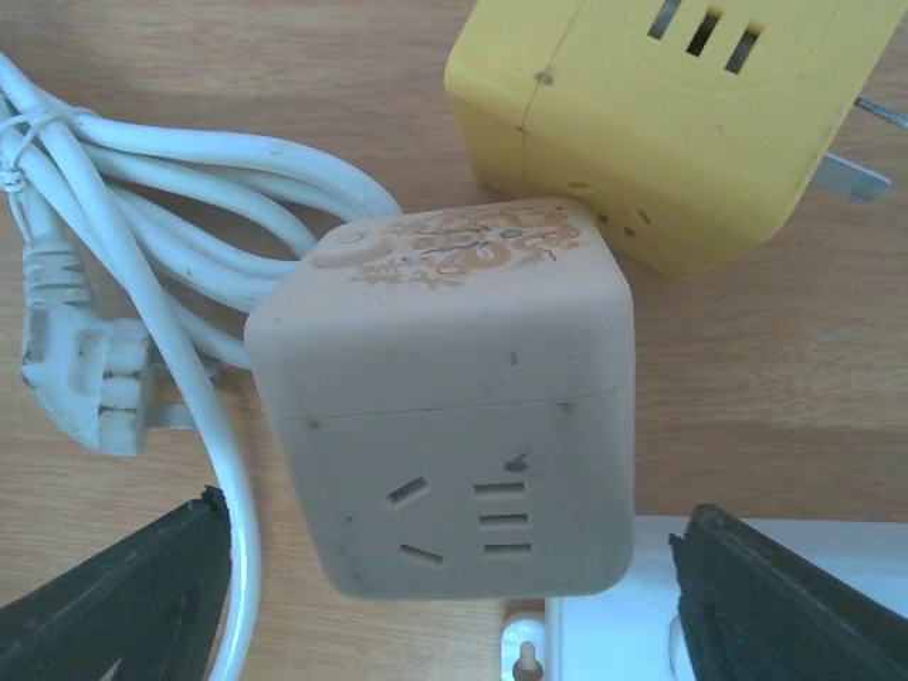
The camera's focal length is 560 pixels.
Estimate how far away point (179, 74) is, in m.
0.160
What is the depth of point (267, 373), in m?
0.078
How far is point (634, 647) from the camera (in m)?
0.110
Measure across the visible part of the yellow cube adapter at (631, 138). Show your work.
Real size ~ 6.2 cm
Edge pixels: (464, 138), (833, 138)
Size in the image = 833 - 464 = 369 px
